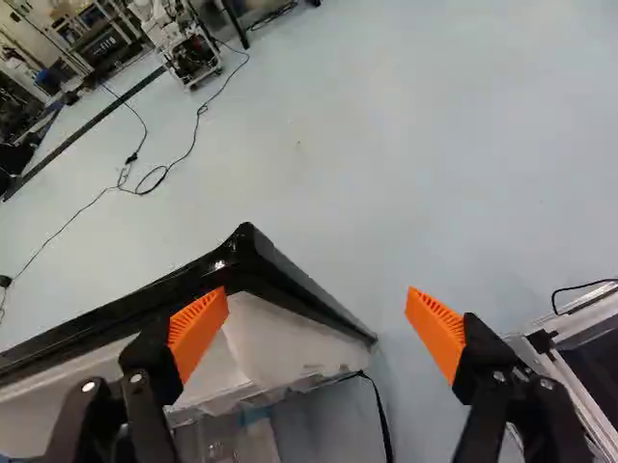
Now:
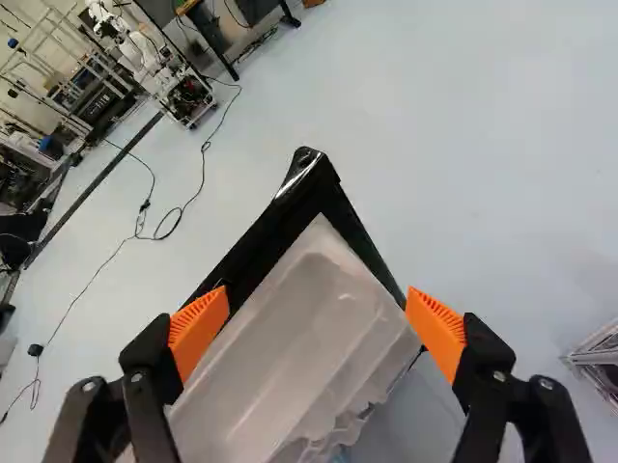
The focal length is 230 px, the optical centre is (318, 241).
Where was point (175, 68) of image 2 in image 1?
[184, 24]
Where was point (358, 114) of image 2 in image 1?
[352, 107]
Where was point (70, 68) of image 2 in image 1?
[80, 2]
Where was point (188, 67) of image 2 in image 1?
[198, 25]
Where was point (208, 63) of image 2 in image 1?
[220, 25]
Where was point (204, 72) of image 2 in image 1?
[214, 34]
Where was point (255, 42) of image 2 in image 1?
[272, 13]
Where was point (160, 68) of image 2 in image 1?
[169, 21]
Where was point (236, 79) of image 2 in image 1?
[245, 47]
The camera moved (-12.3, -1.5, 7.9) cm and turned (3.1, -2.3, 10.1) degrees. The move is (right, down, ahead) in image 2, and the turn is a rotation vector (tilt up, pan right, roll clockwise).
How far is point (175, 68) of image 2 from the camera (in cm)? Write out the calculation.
In image 1: (184, 24)
Lens distortion: too large to triangulate
Depth by eye: about 228.1 cm
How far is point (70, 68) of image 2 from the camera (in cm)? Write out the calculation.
In image 1: (80, 2)
Lens distortion: too large to triangulate
Depth by eye: about 394.7 cm
